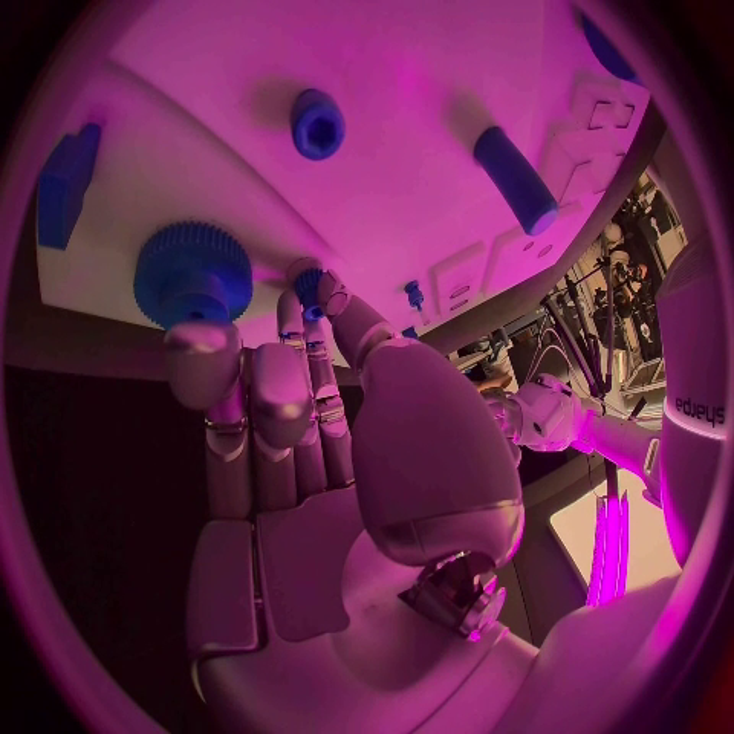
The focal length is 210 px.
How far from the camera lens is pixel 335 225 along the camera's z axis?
0.088m

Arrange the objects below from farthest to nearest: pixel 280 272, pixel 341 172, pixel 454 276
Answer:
pixel 454 276
pixel 280 272
pixel 341 172

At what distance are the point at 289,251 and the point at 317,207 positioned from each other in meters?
0.032

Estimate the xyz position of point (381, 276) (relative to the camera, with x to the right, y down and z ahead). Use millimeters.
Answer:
(16, -54, 149)

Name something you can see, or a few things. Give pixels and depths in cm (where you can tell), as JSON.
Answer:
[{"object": "blue block", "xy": [66, 185]}, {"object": "blue bushing", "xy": [317, 124]}, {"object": "blue cylinder", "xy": [516, 179], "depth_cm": 5.0}, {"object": "blue toothed gear", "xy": [191, 271]}, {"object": "small blue peg", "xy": [311, 286], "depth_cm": 11.4}]

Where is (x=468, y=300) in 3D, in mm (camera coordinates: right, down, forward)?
(140, -68, 241)

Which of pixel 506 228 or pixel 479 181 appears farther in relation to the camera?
pixel 506 228

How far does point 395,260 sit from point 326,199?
74mm

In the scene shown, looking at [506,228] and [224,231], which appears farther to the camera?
[506,228]

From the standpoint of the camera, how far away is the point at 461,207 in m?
0.098

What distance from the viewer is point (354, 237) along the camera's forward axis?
10.1 cm

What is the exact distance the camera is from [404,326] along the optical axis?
265 millimetres

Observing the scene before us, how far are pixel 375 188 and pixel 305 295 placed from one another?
6.2cm

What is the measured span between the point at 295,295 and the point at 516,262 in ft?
0.760

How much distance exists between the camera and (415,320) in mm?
257

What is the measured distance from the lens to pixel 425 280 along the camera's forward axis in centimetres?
17.6

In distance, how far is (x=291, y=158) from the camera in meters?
0.053

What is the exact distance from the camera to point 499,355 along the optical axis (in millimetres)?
1403
